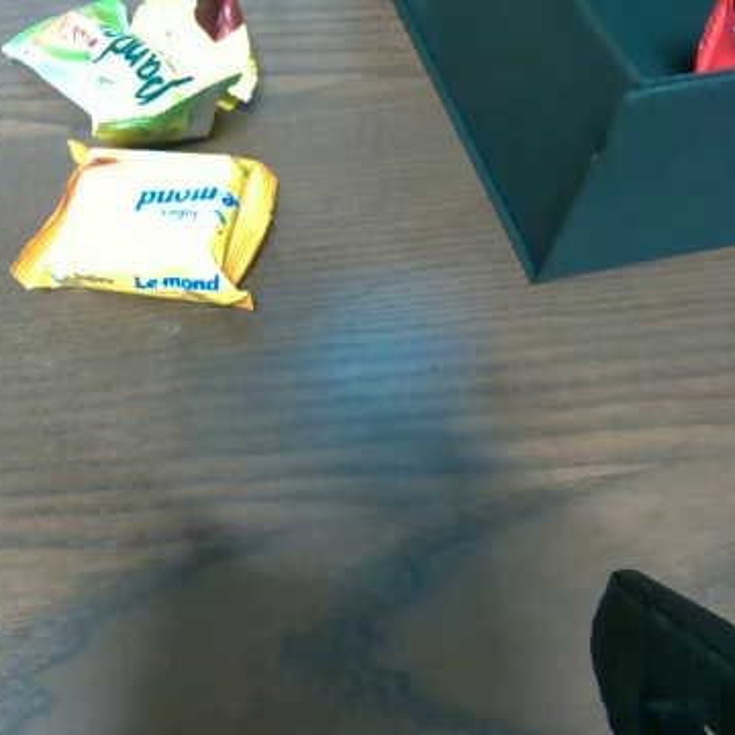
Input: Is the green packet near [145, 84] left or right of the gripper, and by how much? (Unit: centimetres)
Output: left by 4.9 centimetres
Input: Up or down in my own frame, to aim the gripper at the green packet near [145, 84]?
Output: up
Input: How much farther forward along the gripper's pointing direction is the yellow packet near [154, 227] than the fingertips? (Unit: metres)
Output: 0.144 metres
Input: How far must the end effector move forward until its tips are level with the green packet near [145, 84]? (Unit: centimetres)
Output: 18.6 centimetres
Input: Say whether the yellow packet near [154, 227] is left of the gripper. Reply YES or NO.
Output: YES
